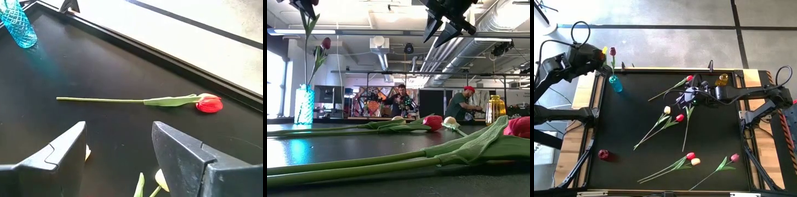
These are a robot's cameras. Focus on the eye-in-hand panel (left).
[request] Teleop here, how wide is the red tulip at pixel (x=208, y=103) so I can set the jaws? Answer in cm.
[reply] It's about 3.2 cm across.
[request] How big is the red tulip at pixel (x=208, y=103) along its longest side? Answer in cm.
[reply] It measures roughly 4.9 cm.
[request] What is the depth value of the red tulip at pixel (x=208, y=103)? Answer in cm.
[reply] Around 33.6 cm.
